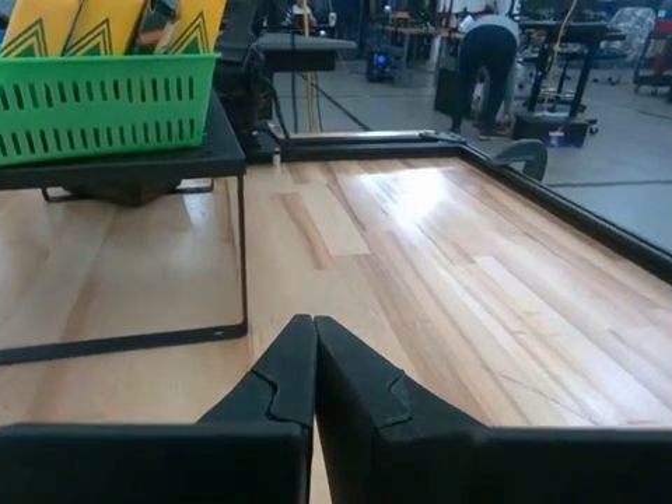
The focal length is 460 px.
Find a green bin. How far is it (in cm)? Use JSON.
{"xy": [42, 109], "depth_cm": 24.1}
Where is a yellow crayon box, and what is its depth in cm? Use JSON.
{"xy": [42, 20], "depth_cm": 22.7}
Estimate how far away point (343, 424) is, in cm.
7.5
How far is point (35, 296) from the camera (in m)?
0.38
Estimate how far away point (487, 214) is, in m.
0.54
